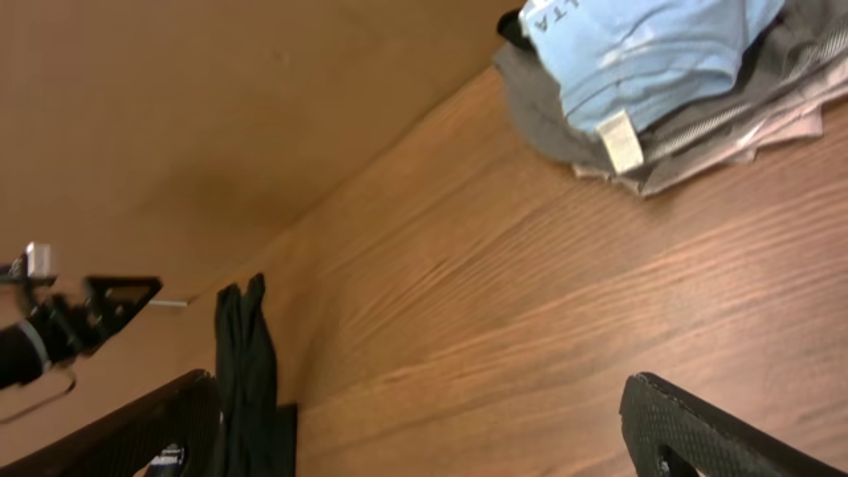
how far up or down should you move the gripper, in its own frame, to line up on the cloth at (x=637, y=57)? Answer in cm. up by 6
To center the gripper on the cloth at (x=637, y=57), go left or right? right
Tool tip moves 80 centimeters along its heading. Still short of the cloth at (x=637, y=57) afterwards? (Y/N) N
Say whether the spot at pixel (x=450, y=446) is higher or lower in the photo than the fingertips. lower
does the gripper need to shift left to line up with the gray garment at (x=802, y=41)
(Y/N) N
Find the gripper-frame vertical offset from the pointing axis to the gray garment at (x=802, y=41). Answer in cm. up by 7
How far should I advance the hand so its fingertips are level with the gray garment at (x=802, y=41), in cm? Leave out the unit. 29
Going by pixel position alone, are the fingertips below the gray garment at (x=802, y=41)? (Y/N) Y
